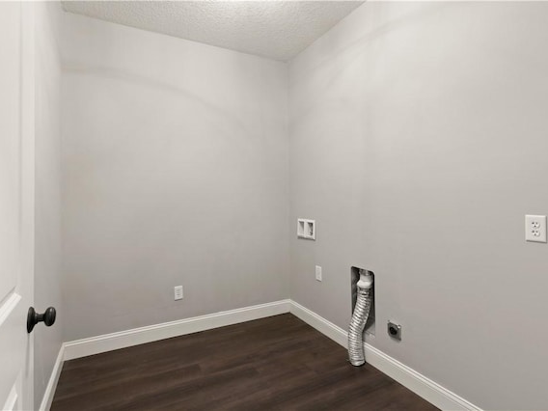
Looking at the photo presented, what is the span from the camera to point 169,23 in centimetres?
253

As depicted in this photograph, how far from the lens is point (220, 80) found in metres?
2.97

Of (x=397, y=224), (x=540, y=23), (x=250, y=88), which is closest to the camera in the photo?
(x=540, y=23)

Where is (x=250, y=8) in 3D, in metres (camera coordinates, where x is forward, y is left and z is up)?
(2.38, 0.19, 1.54)

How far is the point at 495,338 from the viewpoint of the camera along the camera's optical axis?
5.27ft

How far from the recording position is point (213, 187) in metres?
2.94

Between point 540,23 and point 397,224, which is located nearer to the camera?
point 540,23

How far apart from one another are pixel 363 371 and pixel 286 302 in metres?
1.22

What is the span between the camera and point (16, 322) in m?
0.69

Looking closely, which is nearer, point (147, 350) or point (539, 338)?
point (539, 338)

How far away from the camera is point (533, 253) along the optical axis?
1.45 metres

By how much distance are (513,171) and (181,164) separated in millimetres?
2403

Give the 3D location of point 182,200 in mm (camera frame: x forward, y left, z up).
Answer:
(2801, 846, 49)

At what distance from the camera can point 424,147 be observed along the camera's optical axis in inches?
75.7

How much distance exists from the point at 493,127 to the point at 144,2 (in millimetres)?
2473

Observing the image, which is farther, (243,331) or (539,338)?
(243,331)

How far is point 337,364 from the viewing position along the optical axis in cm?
230

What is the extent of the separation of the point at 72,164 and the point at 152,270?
1.09 meters

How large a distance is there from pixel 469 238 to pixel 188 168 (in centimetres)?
225

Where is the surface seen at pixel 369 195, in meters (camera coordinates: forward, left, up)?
(2.33, -0.72, 0.08)

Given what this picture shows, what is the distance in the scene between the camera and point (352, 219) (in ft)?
8.17

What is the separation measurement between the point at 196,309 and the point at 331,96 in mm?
2306

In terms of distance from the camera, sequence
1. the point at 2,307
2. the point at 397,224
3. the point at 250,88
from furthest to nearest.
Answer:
1. the point at 250,88
2. the point at 397,224
3. the point at 2,307
